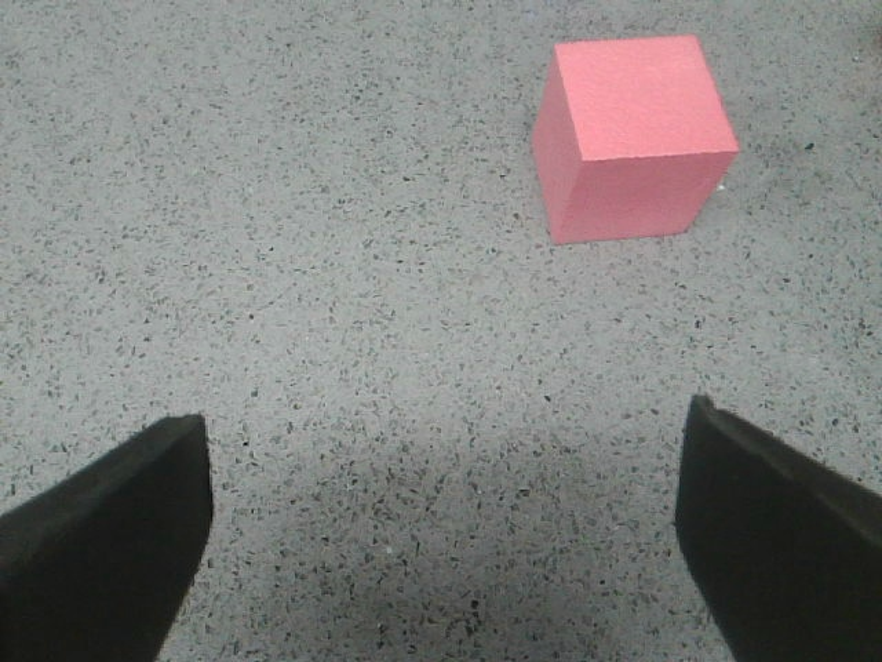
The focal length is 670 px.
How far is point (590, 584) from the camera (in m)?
0.234
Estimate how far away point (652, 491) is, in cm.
24.9
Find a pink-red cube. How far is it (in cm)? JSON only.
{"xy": [636, 144], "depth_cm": 25.0}
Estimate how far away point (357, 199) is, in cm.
30.3
